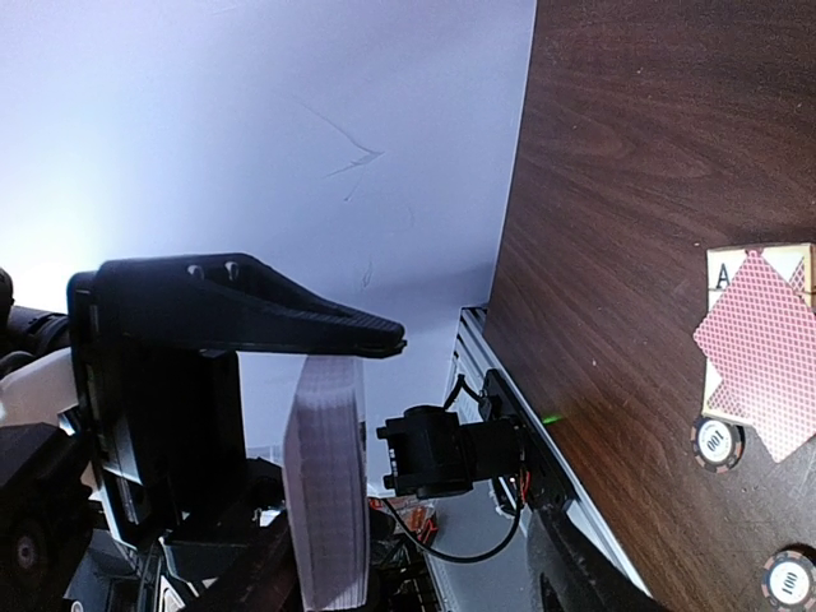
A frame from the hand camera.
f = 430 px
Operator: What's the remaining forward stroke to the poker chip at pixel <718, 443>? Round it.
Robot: roughly 4 in
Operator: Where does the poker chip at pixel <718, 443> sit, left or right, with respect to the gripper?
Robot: right
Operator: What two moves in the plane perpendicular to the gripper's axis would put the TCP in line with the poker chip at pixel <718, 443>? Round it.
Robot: 7 in right; 3 in down
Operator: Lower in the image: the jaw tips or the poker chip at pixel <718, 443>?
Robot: the jaw tips
